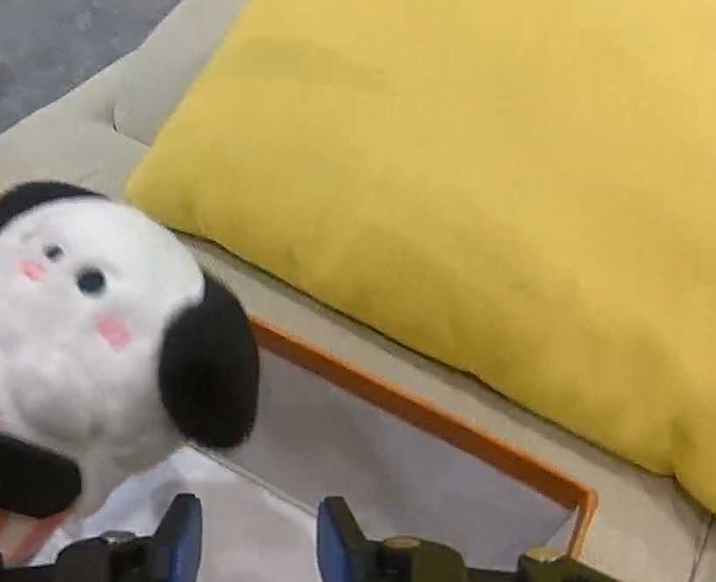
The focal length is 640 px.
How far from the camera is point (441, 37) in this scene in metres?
0.33

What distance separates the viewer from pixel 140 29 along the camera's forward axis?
61.77 inches

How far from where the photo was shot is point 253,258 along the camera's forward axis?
1.051 ft

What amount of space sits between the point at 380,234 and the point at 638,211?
12.4 cm

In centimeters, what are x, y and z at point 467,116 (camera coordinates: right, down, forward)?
(5.5, -8.6, 31.0)

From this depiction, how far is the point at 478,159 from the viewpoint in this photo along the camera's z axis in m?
0.30

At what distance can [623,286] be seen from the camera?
27.5cm

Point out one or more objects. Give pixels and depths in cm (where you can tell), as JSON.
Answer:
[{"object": "yellow cushion", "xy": [517, 172], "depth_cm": 29.6}, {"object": "plush dog", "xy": [91, 346]}]

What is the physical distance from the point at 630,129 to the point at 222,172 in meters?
0.21

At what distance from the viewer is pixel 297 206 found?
12.31 inches

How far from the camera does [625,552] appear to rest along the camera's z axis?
30.4 centimetres

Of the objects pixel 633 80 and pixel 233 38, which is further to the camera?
pixel 233 38

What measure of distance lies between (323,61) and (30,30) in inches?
64.77

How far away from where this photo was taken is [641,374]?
0.27 m

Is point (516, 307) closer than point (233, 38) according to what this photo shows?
Yes

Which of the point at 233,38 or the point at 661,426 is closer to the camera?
the point at 661,426

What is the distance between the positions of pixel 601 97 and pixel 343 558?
28.3cm

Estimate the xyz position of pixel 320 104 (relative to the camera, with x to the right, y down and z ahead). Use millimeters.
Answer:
(-18, -97, 327)
